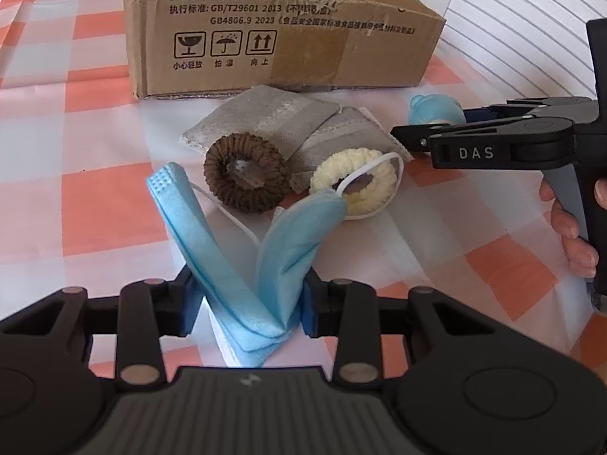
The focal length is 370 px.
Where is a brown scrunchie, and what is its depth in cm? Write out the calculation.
Position in the image: (241, 146)
Endpoints: (205, 156), (288, 189)
Size in pixels = sqrt((288 - 205)**2 + (189 - 156)**2) = 89 px
Physical size ~ 4.8 cm
Distance = focal length * physical size / size in pixels = 370 * 4.8 / 89 = 20.0 cm
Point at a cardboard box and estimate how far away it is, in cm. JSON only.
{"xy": [374, 36], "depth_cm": 26.0}
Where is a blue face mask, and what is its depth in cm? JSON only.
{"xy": [257, 318], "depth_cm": 11.6}
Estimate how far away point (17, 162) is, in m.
0.199
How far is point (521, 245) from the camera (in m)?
0.212
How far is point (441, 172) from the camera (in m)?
0.252
